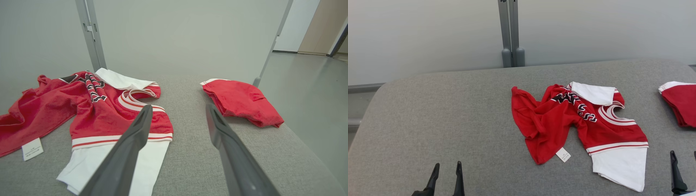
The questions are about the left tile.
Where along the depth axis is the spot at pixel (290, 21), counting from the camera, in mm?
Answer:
2443 millimetres
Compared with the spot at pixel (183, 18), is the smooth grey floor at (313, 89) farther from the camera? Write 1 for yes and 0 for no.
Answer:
1
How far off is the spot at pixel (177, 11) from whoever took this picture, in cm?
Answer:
64.1 centimetres
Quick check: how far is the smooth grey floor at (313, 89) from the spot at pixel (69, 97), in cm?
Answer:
255.7 centimetres
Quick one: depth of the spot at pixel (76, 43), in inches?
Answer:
26.7 inches
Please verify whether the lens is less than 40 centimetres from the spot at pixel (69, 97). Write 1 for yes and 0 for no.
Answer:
1
